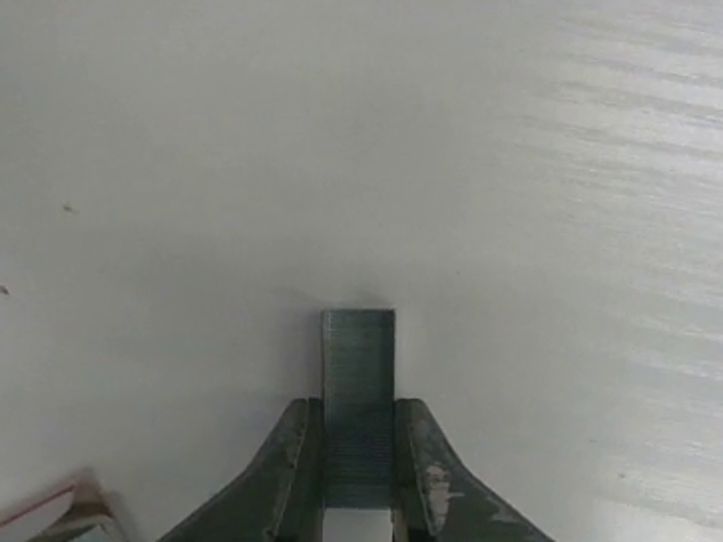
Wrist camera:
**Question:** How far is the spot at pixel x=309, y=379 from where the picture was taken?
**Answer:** About 15.3cm

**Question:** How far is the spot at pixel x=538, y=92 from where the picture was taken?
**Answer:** About 14.7cm

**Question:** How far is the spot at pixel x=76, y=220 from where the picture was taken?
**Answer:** About 16.1cm

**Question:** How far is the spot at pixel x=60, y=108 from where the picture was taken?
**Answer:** About 16.1cm

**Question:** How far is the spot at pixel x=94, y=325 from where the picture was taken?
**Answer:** About 16.0cm

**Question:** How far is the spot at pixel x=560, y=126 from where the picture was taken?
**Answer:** About 14.6cm

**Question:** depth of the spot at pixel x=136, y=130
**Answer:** About 15.9cm

